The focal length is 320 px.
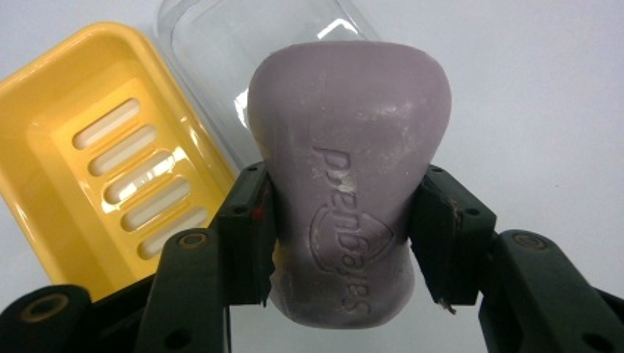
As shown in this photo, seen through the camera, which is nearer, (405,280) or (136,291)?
(136,291)

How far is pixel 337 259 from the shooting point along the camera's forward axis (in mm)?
85

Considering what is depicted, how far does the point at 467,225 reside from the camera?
7.1cm

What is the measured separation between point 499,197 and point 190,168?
0.166 m

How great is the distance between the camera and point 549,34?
17.5cm

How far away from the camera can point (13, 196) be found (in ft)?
0.469

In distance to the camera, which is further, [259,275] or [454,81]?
[454,81]

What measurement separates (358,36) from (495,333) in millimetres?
158

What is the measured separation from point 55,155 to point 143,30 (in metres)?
0.084

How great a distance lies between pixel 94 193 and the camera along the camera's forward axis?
0.169 m

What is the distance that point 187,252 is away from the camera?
0.066m

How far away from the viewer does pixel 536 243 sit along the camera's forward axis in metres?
0.067

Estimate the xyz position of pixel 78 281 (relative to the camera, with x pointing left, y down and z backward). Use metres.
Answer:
(0.108, 0.049, -0.147)

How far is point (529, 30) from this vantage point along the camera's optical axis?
6.90 inches

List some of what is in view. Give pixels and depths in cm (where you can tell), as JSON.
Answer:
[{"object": "purple soap bar", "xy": [351, 147], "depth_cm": 7.5}, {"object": "clear plastic lid", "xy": [243, 59]}, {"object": "yellow slotted soap dish", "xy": [89, 147], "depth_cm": 17.1}]

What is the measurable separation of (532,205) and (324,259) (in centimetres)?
14.4

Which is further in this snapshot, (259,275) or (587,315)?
(259,275)

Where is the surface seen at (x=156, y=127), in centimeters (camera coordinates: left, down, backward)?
(8.3, -2.7, -17.0)
